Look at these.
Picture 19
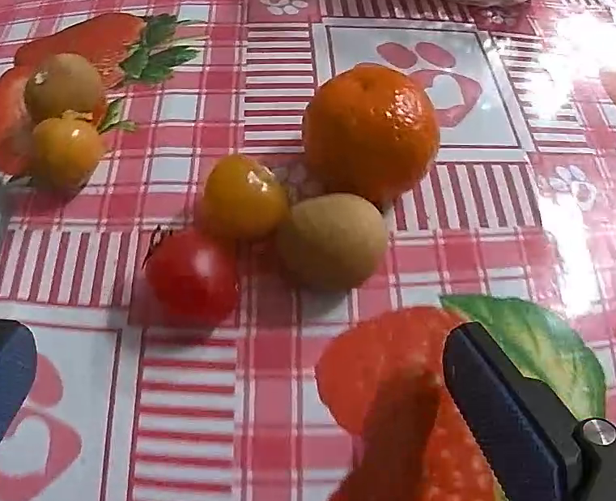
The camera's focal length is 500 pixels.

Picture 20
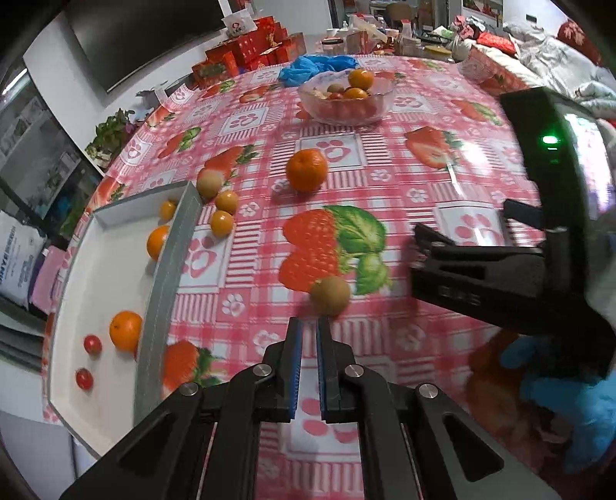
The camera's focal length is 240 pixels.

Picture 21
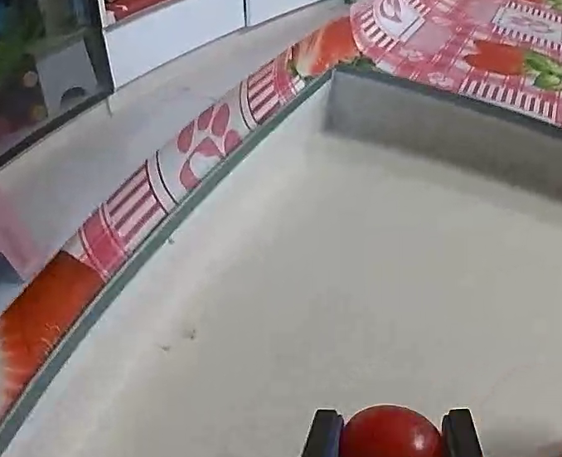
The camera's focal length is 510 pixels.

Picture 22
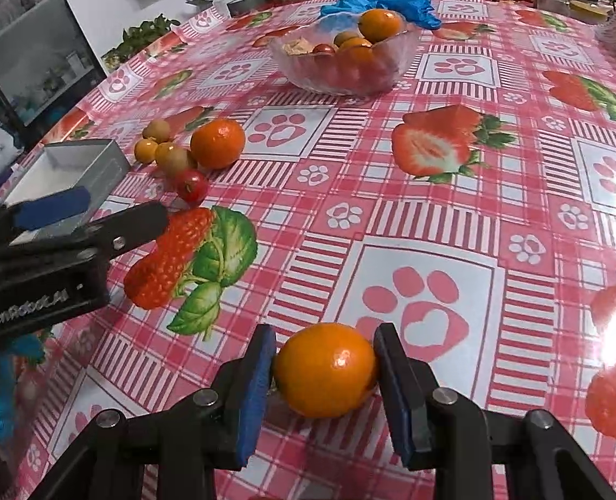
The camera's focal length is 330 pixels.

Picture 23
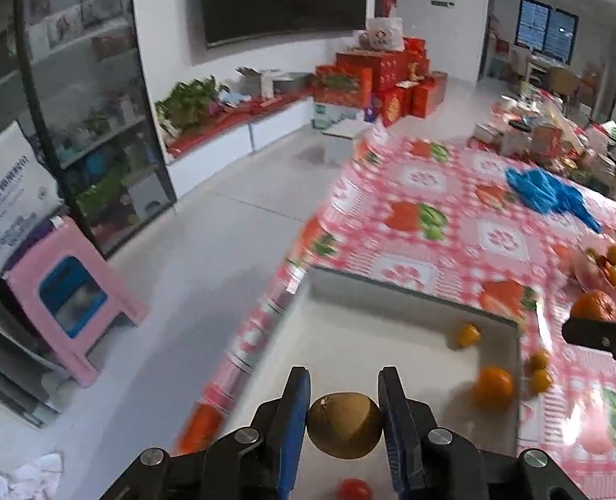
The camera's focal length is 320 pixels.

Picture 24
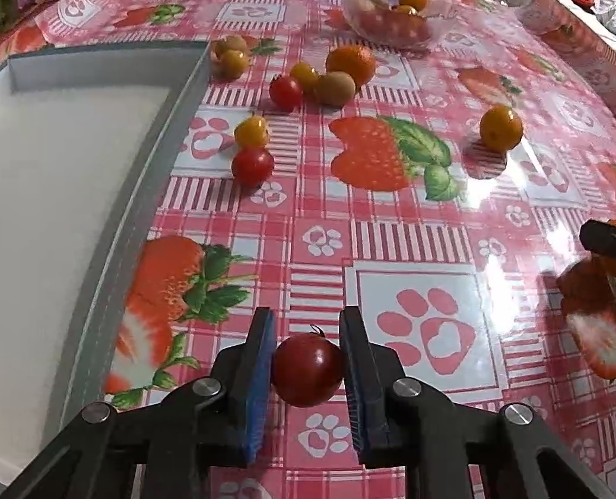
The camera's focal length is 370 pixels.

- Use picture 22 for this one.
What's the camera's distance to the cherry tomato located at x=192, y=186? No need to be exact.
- 210 millimetres
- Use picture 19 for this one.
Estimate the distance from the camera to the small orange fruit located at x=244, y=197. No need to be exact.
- 128 millimetres
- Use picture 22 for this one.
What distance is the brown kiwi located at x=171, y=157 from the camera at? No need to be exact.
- 223 millimetres
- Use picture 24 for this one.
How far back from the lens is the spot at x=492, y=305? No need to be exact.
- 173 millimetres
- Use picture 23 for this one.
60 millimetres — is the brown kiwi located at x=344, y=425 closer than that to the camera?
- no
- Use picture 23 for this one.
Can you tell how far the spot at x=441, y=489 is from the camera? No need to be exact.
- 54 millimetres
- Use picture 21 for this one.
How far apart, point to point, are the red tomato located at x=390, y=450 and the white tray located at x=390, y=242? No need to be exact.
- 118 millimetres
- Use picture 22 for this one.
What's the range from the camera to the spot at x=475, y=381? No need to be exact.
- 112 millimetres
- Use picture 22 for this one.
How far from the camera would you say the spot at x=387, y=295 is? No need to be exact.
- 144 millimetres
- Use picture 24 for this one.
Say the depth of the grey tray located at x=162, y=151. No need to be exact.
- 181 millimetres
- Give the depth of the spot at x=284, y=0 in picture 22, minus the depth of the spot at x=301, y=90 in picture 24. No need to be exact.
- 1439 millimetres
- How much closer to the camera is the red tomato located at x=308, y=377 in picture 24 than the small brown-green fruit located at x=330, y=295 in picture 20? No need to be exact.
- 43 millimetres
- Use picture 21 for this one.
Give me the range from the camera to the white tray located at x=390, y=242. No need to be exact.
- 212 millimetres
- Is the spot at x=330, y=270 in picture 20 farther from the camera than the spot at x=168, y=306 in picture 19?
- yes
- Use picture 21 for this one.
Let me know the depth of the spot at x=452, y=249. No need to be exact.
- 208 millimetres
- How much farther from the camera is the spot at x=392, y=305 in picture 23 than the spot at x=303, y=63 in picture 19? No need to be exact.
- 117 millimetres
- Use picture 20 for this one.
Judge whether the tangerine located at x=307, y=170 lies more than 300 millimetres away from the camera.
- no
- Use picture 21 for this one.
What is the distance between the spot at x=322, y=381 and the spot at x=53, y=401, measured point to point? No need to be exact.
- 88 millimetres
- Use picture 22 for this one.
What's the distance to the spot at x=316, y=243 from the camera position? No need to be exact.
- 172 millimetres
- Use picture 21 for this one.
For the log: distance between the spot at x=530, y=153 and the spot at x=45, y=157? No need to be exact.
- 1344 millimetres
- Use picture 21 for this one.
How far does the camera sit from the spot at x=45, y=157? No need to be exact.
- 1311 millimetres
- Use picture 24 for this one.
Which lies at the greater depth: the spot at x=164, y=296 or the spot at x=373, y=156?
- the spot at x=373, y=156
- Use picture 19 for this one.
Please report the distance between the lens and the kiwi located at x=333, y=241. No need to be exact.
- 122 millimetres
